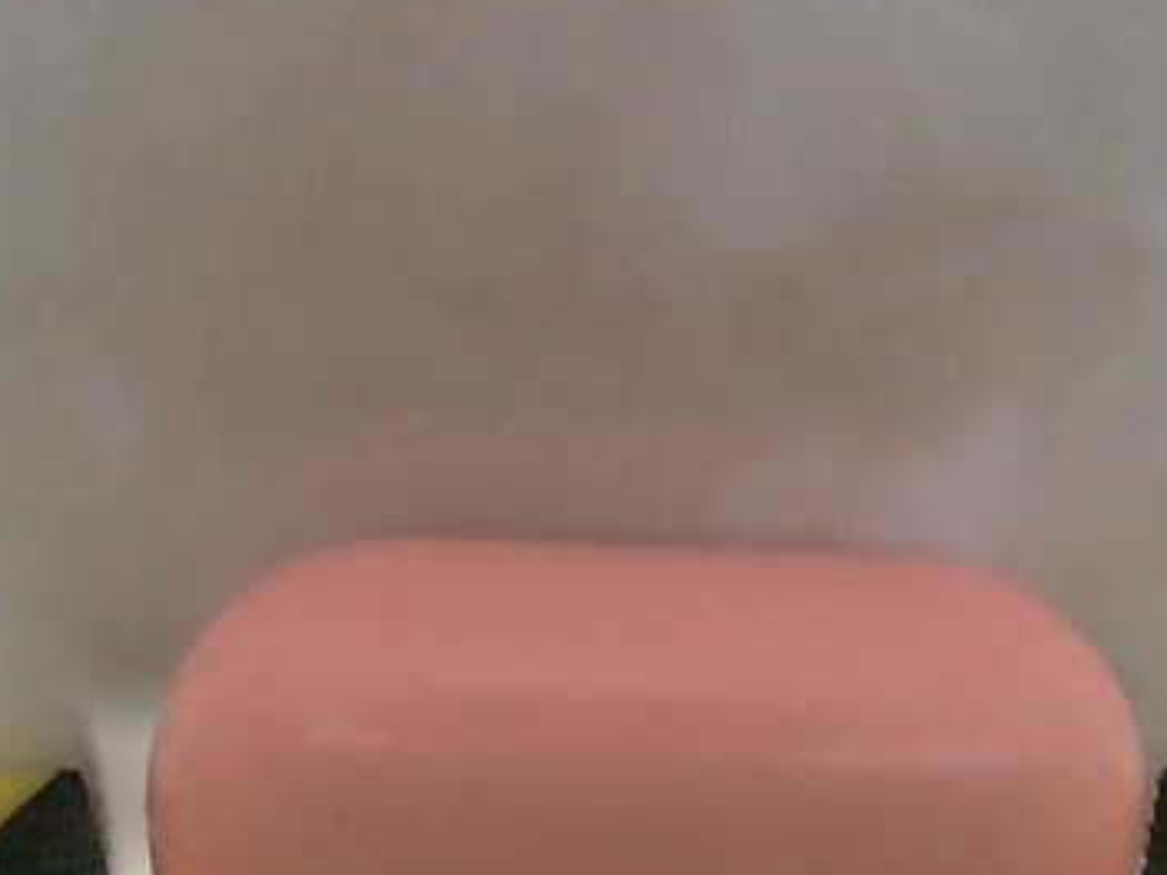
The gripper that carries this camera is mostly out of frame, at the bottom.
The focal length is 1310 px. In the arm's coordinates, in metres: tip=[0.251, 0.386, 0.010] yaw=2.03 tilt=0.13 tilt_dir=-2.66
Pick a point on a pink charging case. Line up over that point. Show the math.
Pink charging case: pixel (638, 793)
Spot straight below the gripper: (629, 834)
Gap right in the image ≈ 0.001 m
Gap up in the image ≈ 0.017 m
Image right, in the arm's axes = (cos(yaw), sin(yaw)) = (cos(2.03), sin(2.03)) = (-0.443, 0.896)
Image up, in the arm's axes = (-sin(yaw), cos(yaw)) = (-0.896, -0.443)
Move = gap right × image right + gap up × image up = 0.001 × (-0.443, 0.896) + 0.017 × (-0.896, -0.443) = (-0.016, -0.007) m
New position = tip + move = (0.251, 0.386) + (-0.016, -0.007) = (0.235, 0.379) m
Length of the move = √((-0.016)² + (-0.007)²) = 0.017 m
Lined up before moving (within 0.02 m)? 0.017 < 0.02, so yes
